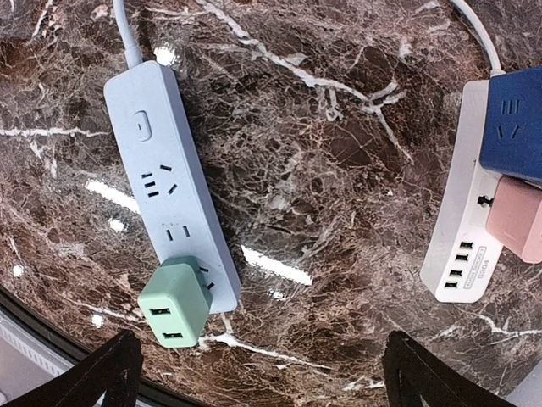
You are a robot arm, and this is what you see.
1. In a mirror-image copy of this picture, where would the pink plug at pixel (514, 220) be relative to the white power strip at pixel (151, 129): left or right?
left
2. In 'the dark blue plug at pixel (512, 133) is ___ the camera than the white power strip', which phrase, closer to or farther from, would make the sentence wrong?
farther from
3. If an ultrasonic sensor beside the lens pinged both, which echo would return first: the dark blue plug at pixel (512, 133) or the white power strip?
the dark blue plug
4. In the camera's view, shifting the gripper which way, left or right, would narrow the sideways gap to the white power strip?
left
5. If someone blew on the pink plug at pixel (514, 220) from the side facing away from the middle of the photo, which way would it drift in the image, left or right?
left
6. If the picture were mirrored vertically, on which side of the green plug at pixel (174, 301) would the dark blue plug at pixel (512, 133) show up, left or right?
right
